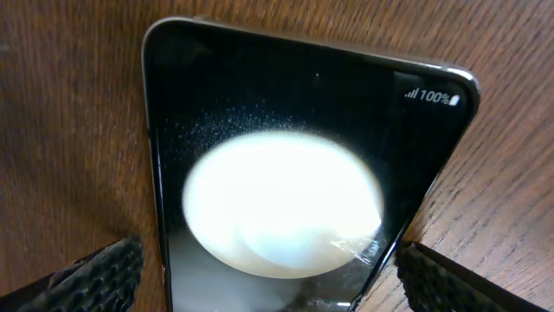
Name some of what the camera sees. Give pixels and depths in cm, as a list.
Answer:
- phone (286, 130): 6.7 cm

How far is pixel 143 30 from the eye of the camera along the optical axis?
0.063 m

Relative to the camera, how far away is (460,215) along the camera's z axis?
0.088 meters

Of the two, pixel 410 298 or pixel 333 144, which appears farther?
pixel 410 298

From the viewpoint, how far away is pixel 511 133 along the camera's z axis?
0.072 meters

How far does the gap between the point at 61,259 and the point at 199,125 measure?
0.094 m

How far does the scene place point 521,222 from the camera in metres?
0.089

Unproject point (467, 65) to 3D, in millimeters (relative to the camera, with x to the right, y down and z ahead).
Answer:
(44, -21, 64)

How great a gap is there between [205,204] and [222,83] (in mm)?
36

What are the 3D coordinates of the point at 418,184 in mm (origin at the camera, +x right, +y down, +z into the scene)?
(37, 7, 73)

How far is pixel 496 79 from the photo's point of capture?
6.5cm

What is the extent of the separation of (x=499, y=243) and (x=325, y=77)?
8.7 centimetres

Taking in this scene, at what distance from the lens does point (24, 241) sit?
0.106m

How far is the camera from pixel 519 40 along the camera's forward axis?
0.061m

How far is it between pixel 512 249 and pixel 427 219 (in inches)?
1.37

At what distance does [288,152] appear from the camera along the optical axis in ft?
0.230

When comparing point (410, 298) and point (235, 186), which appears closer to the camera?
point (235, 186)
